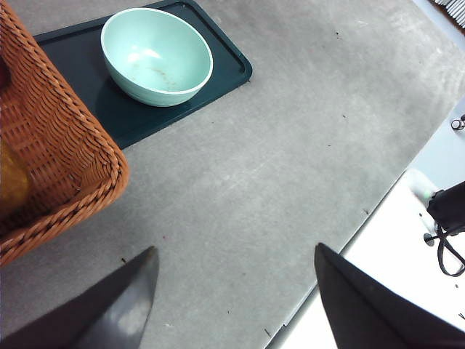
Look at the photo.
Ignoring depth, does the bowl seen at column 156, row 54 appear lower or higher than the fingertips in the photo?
higher
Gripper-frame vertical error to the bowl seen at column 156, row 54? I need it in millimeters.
up 67 mm
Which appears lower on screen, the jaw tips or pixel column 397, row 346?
pixel column 397, row 346
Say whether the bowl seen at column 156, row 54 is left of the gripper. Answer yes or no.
yes
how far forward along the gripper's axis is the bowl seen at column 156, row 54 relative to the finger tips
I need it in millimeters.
345 mm
